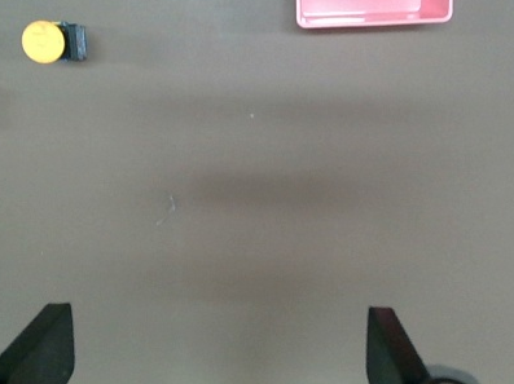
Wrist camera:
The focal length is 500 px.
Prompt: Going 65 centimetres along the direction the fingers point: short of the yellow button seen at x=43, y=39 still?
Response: no

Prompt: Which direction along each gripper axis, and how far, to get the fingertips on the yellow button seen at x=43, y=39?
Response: left 186 millimetres, up 116 millimetres, forward 317 millimetres

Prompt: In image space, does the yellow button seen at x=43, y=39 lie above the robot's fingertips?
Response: yes

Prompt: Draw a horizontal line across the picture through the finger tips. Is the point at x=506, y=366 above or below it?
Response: below

